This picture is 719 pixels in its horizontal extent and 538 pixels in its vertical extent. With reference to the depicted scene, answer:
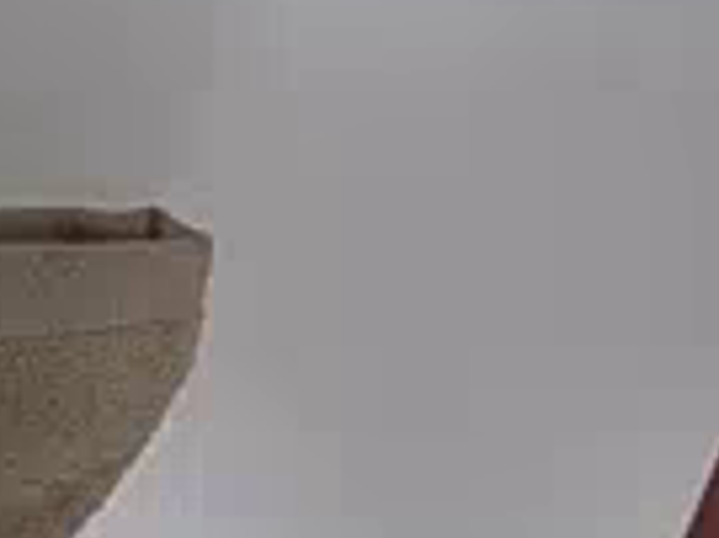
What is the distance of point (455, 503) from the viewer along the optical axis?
0.442 meters

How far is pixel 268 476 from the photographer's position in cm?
37.0

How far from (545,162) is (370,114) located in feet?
0.276

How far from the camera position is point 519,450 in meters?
0.456

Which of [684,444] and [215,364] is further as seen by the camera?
[684,444]

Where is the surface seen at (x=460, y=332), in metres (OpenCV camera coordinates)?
(0.032, 0.022, 0.407)

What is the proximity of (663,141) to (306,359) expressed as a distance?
0.542ft

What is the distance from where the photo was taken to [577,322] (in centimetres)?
44.9

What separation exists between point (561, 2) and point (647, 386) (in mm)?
184

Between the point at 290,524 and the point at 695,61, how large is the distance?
217 mm

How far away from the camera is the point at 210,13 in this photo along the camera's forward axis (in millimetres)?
293

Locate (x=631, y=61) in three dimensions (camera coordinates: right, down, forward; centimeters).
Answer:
(8.9, -7.0, 41.3)

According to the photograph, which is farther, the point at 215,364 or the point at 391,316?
the point at 391,316

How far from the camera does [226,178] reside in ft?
1.036

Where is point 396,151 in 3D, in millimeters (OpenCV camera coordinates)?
(10, -35, 355)

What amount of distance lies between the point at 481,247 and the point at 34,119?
17.5 centimetres

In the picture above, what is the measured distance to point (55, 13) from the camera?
0.265 meters

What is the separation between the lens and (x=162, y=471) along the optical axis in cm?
33.9

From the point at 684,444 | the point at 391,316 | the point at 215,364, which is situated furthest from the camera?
the point at 684,444

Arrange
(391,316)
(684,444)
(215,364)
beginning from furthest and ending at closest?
(684,444) > (391,316) > (215,364)

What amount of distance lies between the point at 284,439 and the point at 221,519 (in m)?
0.033

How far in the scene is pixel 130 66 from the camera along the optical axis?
28.3cm
